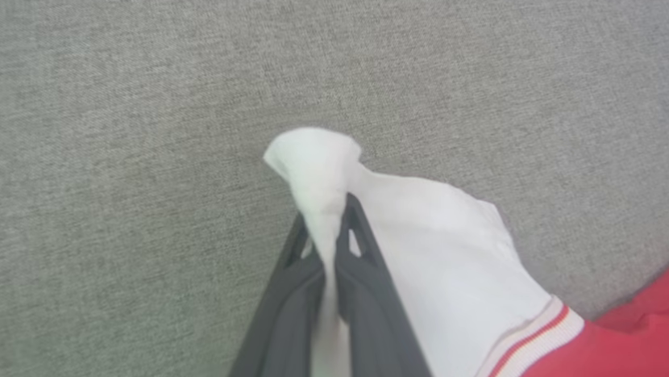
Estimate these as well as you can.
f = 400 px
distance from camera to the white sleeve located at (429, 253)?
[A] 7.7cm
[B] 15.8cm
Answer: [B] 15.8cm
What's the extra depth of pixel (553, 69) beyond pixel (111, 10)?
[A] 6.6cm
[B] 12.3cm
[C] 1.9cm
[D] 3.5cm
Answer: [D] 3.5cm
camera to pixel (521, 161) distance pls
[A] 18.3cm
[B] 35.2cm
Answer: [A] 18.3cm
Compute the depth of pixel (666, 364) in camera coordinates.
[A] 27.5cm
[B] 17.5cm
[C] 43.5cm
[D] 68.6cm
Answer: [B] 17.5cm
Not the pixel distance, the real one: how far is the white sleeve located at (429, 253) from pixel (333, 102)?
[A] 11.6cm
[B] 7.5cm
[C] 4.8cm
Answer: [B] 7.5cm
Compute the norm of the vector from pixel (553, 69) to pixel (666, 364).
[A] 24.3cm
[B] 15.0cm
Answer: [B] 15.0cm
